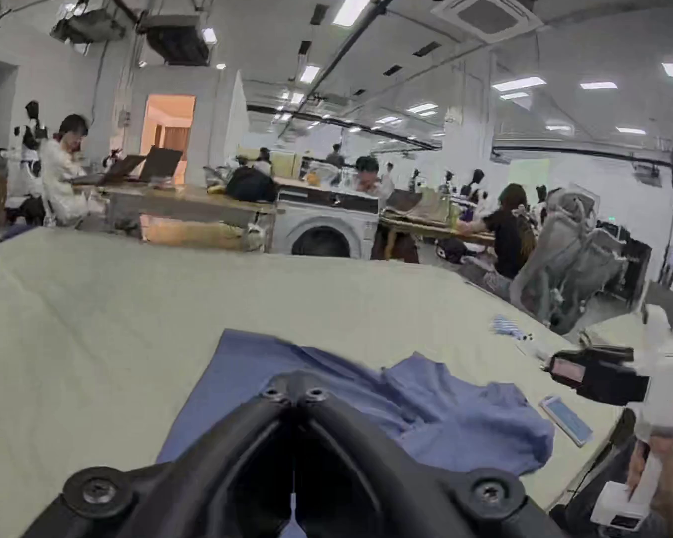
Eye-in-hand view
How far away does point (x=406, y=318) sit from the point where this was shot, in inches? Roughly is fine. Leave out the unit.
31

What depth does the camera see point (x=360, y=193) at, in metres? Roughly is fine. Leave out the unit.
1.57

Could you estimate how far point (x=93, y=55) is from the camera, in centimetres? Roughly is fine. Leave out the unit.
306

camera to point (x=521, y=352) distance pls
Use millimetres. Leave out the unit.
691

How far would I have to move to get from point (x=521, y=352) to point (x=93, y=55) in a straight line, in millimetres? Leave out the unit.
7322

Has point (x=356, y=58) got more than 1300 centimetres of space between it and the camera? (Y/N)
N

